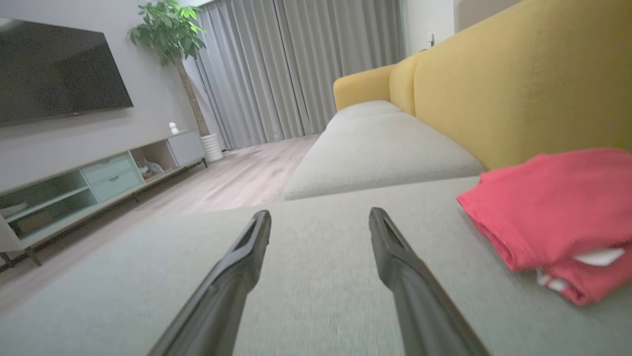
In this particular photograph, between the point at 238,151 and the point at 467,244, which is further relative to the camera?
the point at 238,151

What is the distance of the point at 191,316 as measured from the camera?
0.198 ft

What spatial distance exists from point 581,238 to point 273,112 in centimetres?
389.9

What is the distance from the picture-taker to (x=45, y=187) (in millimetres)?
1597

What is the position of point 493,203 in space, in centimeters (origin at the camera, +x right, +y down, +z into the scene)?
(19.4, 0.6, 26.4)

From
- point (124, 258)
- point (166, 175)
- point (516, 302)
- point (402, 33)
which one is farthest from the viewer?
point (402, 33)

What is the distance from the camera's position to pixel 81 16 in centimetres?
207.8

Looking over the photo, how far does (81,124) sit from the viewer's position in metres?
2.025

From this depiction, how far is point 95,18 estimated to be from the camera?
2199 millimetres

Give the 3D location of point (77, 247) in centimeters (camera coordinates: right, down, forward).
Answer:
(-159.5, 33.4, 156.8)

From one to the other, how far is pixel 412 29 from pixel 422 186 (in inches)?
110.89

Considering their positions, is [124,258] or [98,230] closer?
[124,258]

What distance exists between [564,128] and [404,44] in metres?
3.293

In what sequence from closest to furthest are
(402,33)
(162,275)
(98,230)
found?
(162,275) → (98,230) → (402,33)

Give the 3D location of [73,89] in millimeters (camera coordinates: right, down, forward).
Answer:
(-2009, -895, 1920)

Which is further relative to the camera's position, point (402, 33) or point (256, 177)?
point (402, 33)

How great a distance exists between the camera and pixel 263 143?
396.1cm

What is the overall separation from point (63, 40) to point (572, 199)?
123.73 inches

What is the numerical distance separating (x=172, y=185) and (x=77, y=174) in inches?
36.88

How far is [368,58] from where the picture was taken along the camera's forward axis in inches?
128.20

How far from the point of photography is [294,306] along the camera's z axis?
0.239 meters

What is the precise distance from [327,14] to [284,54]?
2.473 feet

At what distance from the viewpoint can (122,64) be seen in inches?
96.22
